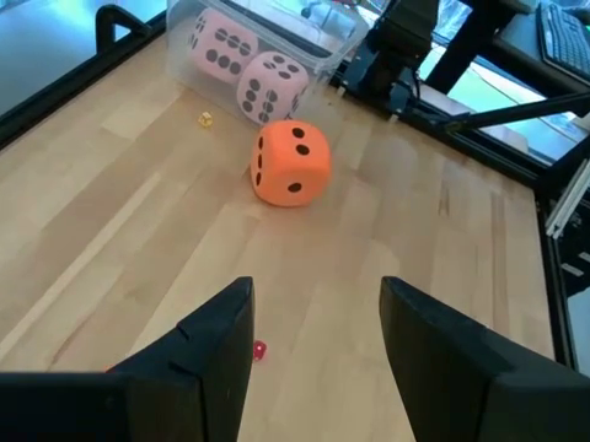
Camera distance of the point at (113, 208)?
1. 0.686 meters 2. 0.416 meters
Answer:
2. 0.416 meters
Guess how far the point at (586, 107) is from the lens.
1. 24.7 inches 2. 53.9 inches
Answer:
1. 24.7 inches
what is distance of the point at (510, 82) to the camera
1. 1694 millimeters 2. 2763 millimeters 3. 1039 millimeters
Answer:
3. 1039 millimeters
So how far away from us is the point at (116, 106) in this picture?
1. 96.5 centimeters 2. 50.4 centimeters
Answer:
2. 50.4 centimeters
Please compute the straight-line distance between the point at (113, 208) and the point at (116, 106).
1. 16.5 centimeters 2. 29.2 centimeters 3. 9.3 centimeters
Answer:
1. 16.5 centimeters
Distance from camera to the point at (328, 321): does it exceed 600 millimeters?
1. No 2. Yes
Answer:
1. No
